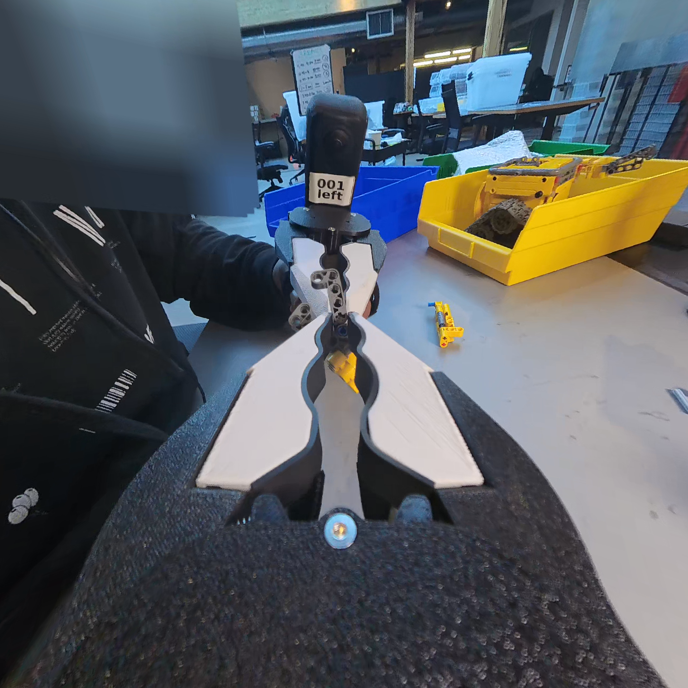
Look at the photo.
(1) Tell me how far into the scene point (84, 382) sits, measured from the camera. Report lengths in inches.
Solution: 7.5 in
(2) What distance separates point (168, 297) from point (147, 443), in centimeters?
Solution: 23.5 cm
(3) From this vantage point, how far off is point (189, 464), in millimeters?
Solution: 67 mm
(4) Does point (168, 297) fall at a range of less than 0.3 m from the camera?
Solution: no
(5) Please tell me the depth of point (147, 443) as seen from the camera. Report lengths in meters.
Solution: 0.203 m
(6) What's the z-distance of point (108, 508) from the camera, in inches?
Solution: 7.3 in
